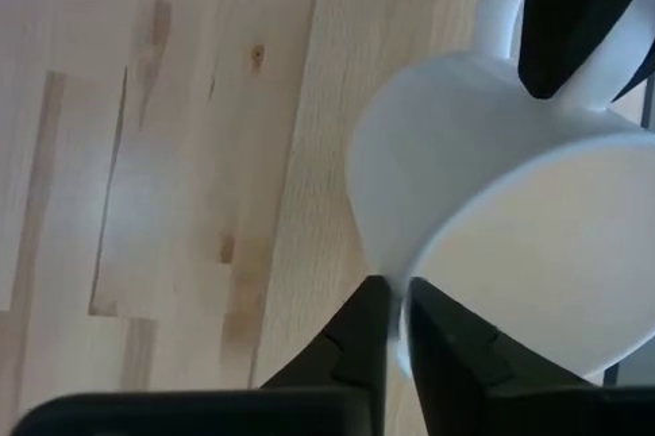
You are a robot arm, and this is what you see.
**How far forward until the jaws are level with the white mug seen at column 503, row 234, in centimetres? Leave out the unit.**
4.9

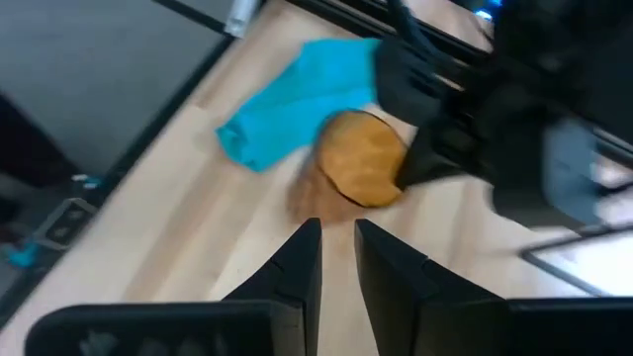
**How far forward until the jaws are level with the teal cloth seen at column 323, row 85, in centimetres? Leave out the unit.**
35.1

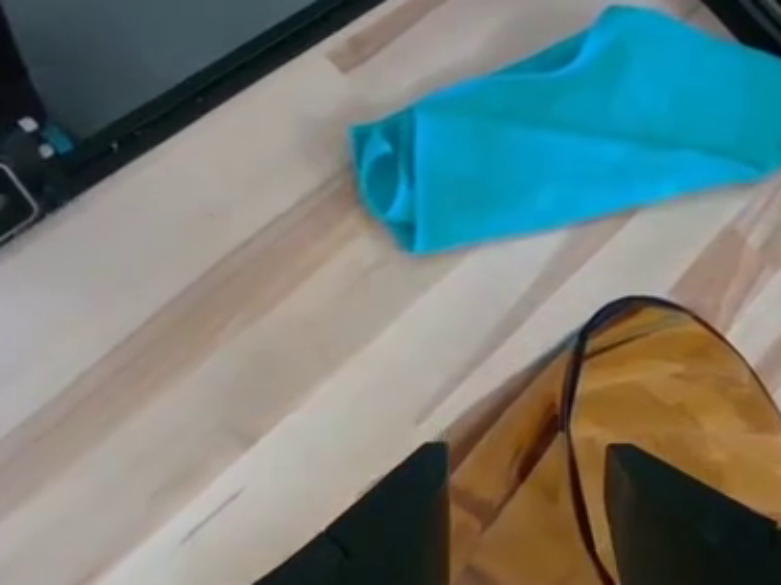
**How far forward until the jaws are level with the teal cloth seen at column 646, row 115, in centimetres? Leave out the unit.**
32.7

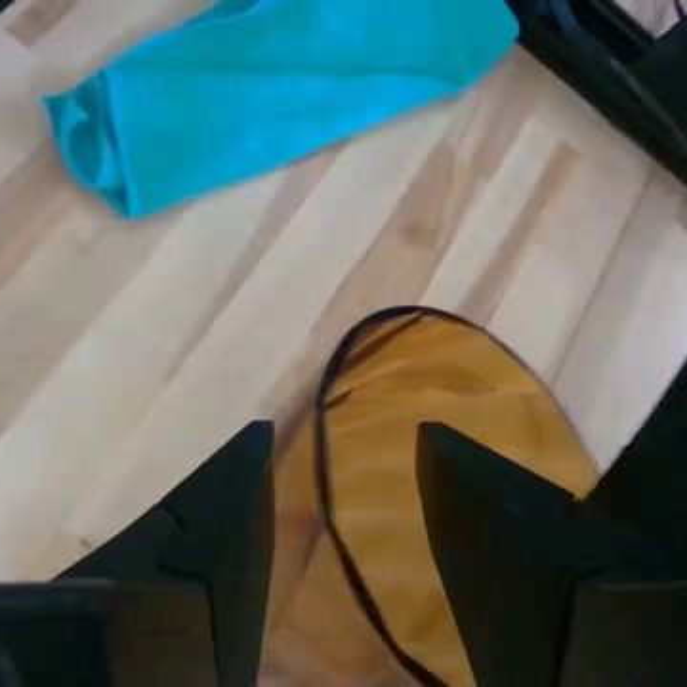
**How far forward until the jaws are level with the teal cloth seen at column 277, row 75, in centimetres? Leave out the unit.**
28.6

